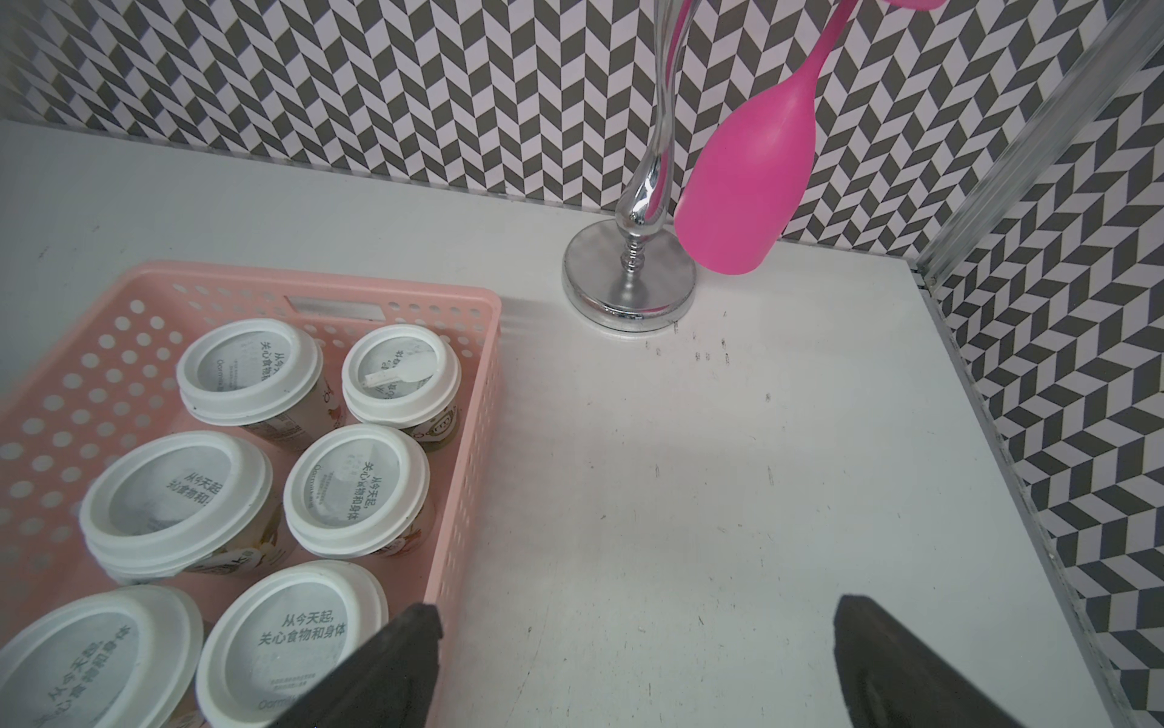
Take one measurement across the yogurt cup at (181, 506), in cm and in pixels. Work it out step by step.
Actual size ≈ 7.4 cm
Opposite edges: (171, 434), (190, 571)
Size in the image = √((190 − 171)² + (571 − 434)²) = 138 px
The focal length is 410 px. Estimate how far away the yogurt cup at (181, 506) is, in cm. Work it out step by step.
Depth = focal length × actual size / size in the image = 410 × 7.4 / 138 = 22.0 cm
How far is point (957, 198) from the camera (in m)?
0.508
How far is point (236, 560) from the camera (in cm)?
23.5
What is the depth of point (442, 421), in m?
0.293
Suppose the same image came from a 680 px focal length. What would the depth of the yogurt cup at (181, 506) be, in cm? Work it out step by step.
Depth = focal length × actual size / size in the image = 680 × 7.4 / 138 = 36.5 cm
